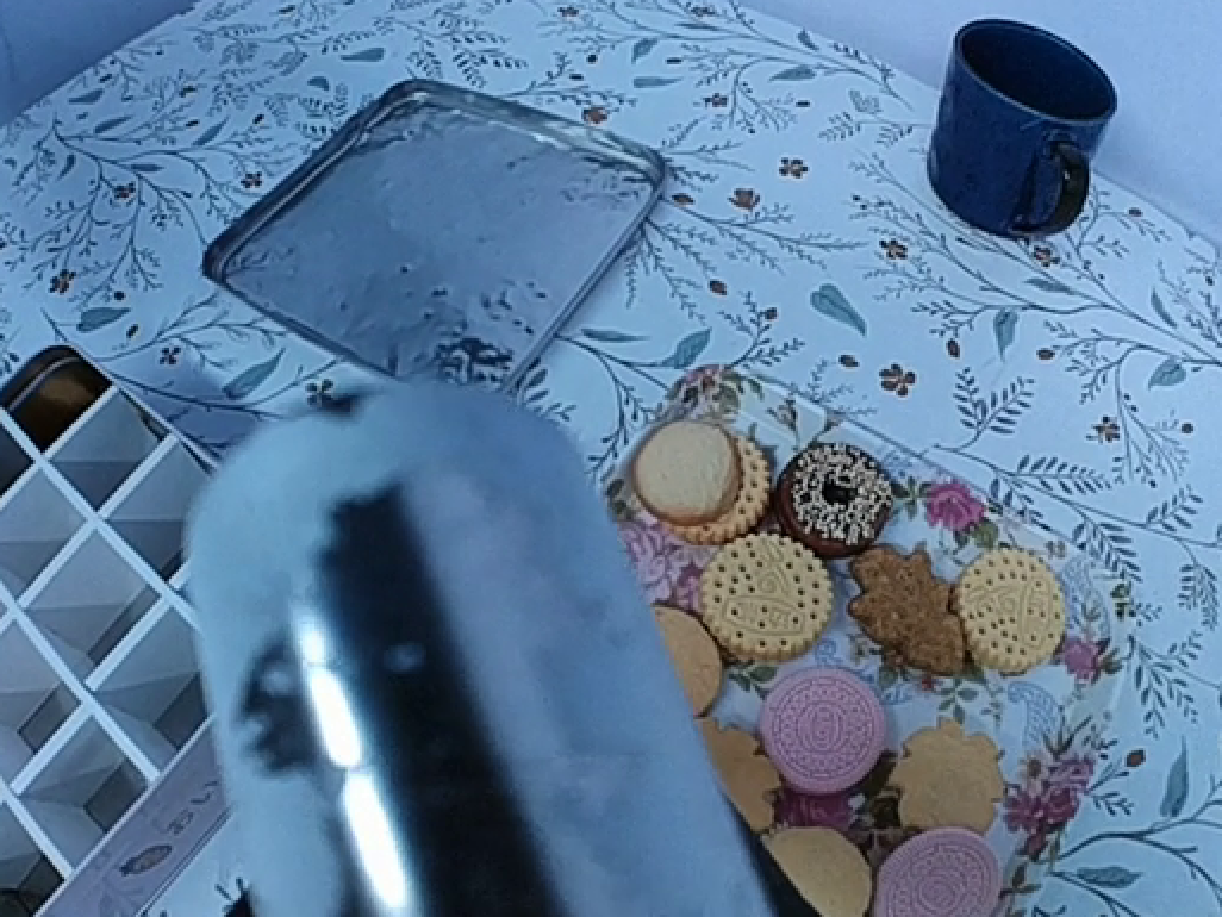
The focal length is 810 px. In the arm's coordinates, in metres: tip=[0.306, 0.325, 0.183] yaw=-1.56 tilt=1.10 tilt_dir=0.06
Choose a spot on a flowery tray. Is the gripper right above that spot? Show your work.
Flowery tray: pixel (1044, 718)
Going straight down, the gripper lands at: (569, 855)
Offset right in the picture ≈ 0.175 m
Offset up in the picture ≈ 0.022 m
Picture right, in the arm's axes = (cos(yaw), sin(yaw)) = (cos(-1.56), sin(-1.56)) = (0.011, -1.000)
Picture up, in the arm's axes = (-sin(yaw), cos(yaw)) = (1.000, 0.011)
Move = offset right × picture right + offset up × picture up = 0.175 × (0.011, -1.000) + 0.022 × (1.000, 0.011) = (0.024, -0.175) m
Goal = tip + move = (0.306, 0.325) + (0.024, -0.175) = (0.330, 0.150) m
Length of the move = √(0.024² + (-0.175)²) = 0.177 m
Lined up (within 0.02 m)? 0.177 ≥ 0.02, so no
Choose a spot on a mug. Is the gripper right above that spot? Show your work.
Mug: pixel (1023, 110)
Going straight down, the gripper lands at: (569, 855)
Offset right in the picture ≈ 0.225 m
Offset up in the picture ≈ 0.258 m
Picture right, in the arm's axes = (cos(yaw), sin(yaw)) = (cos(-1.56), sin(-1.56)) = (0.011, -1.000)
Picture up, in the arm's axes = (-sin(yaw), cos(yaw)) = (1.000, 0.011)
Move = offset right × picture right + offset up × picture up = 0.225 × (0.011, -1.000) + 0.258 × (1.000, 0.011) = (0.260, -0.222) m
Goal = tip + move = (0.306, 0.325) + (0.260, -0.222) = (0.566, 0.103) m
Length of the move = √(0.260² + (-0.222)²) = 0.342 m
Lined up (within 0.02 m)? 0.342 ≥ 0.02, so no
